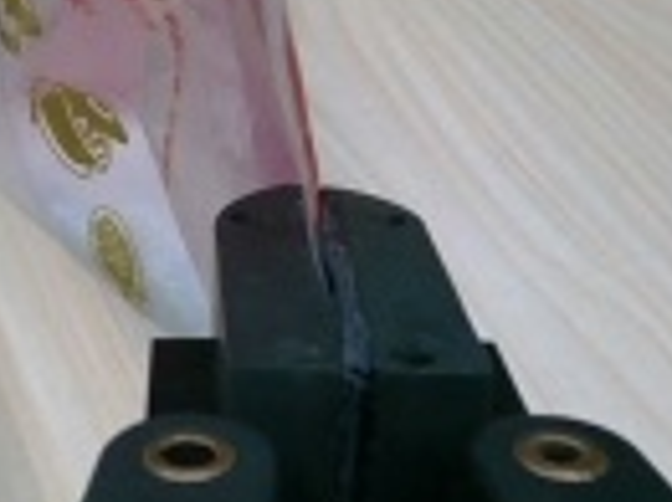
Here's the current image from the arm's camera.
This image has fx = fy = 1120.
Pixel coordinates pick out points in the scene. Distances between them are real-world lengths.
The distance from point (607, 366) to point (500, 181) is seven centimetres.
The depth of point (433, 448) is eight centimetres.
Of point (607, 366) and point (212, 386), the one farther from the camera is point (607, 366).
